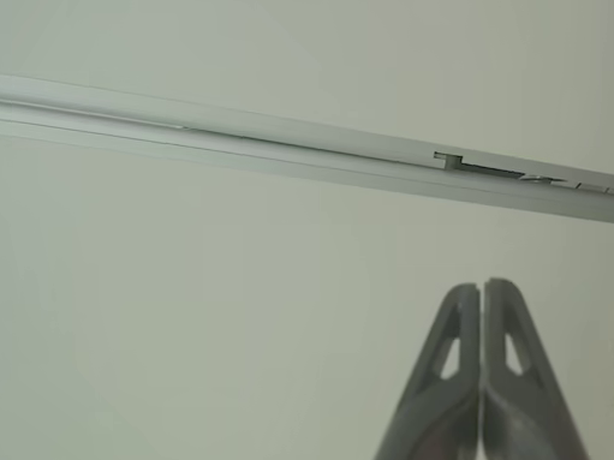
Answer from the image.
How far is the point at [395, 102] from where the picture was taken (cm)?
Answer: 69.3 centimetres
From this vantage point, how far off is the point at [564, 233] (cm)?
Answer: 70.7 centimetres
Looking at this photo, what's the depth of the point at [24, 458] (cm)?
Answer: 101.6 centimetres
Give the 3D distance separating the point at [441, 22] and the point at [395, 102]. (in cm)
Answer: 10.4 centimetres
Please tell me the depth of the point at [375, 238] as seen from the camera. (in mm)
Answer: 765 millimetres
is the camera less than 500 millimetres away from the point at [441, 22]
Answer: no
